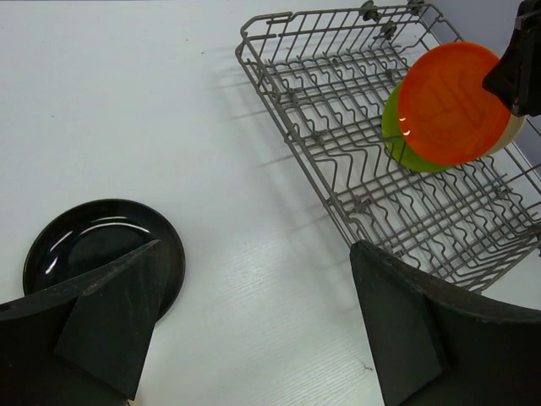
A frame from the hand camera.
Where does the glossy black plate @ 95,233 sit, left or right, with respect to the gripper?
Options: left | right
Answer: left
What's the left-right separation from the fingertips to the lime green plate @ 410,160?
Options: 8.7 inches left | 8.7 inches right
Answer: 8.7 inches right
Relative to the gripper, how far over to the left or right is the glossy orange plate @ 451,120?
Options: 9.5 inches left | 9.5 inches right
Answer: 9.5 inches right
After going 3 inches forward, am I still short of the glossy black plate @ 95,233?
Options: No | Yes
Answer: Yes
